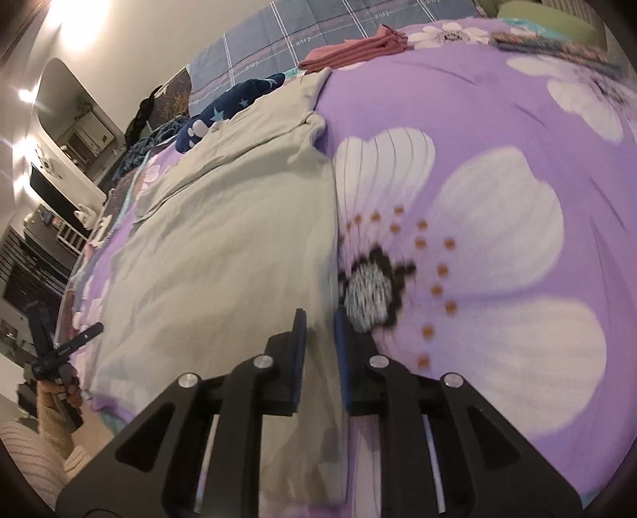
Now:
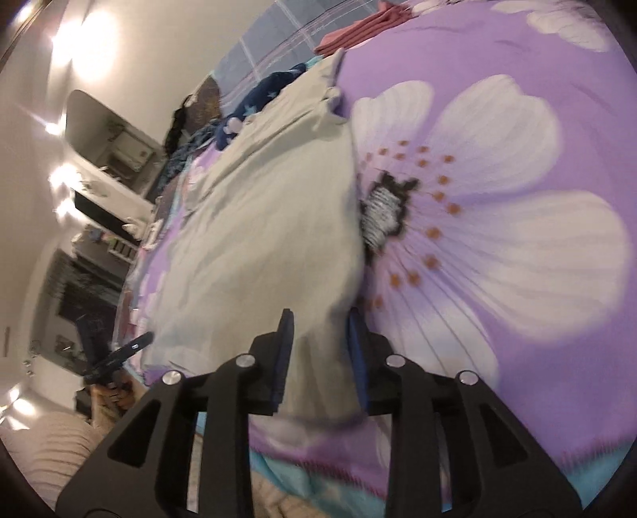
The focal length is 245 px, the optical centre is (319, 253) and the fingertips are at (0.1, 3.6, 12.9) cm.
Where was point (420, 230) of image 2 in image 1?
[412, 325]
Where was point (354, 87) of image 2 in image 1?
[340, 119]
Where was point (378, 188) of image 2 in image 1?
[366, 264]
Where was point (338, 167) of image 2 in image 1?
[315, 217]
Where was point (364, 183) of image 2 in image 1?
[347, 251]
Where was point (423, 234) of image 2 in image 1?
[416, 330]
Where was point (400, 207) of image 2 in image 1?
[392, 296]
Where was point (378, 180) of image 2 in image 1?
[366, 253]
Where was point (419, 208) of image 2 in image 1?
[413, 298]
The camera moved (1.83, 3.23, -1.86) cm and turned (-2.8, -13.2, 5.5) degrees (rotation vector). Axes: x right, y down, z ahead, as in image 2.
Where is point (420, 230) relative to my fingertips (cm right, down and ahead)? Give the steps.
In image 1: (412, 325)
Lens distortion: too large to triangulate
Depth ≈ 11.1 cm
Right of the camera ≈ 4.9 cm
Down from the camera ≈ -1.1 cm
Offset = (right, down, depth) - fingertips = (4.9, -1.1, 11.1) - (0.1, 3.6, 12.9) = (4.8, -4.7, -1.8) cm
Between the fingers? no
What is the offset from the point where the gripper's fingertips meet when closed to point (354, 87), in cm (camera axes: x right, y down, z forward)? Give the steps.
In image 1: (340, 119)
Lens distortion: too large to triangulate
Depth ≈ 21.5 cm
Right of the camera ≈ 3.7 cm
Down from the camera ≈ -17.5 cm
Offset = (right, down, depth) - fingertips = (3.7, -17.5, 21.5) - (0.1, 3.6, 12.9) = (3.6, -21.1, 8.6) cm
Between the fingers? no
